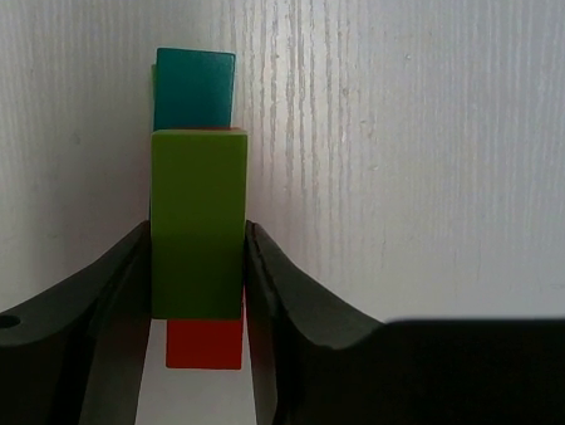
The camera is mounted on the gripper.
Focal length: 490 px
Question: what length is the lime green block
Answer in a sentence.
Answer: The maximum extent of the lime green block is roughly 0.050 meters.

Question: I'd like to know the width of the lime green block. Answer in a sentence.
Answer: The physical width of the lime green block comes out to 0.024 meters.

